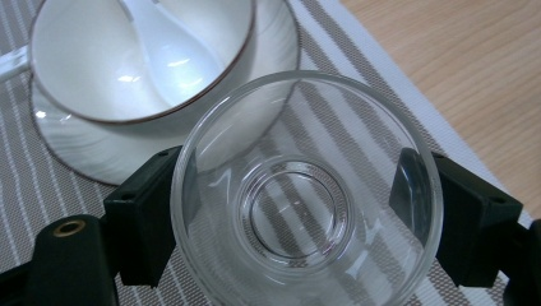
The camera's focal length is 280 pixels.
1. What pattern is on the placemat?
Grey and white stripes
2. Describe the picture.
A black gripper is around a clear glass container above a striped placemat, beside a white cup with a spoon in it on a saucer, on a wooden surface.
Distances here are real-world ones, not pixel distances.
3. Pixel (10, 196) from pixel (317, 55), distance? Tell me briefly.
Somewhere around 24.3 centimetres.
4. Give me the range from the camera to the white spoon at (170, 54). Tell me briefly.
18.3 centimetres from the camera.
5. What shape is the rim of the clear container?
The rim is round.
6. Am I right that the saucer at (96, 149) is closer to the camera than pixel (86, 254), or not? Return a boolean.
false
